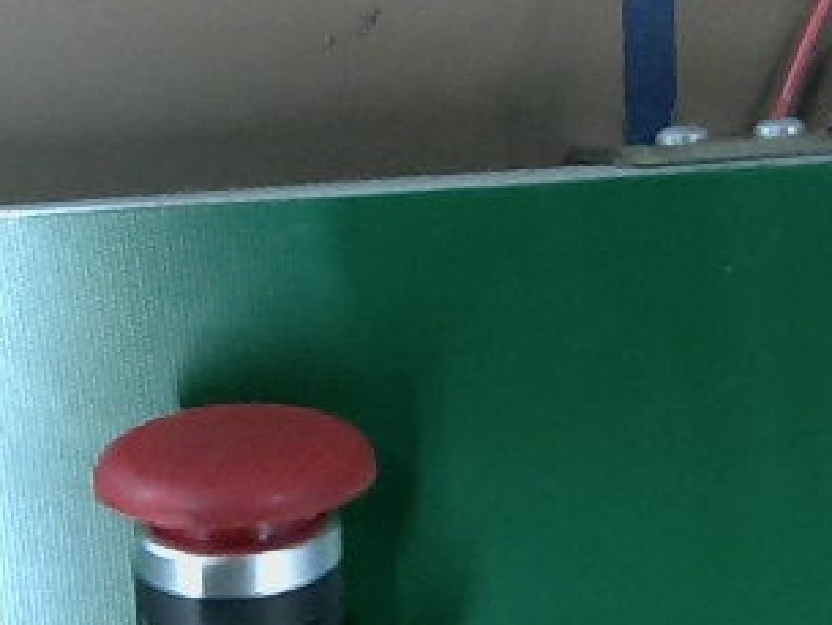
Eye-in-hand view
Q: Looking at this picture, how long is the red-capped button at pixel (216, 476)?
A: around 40 mm
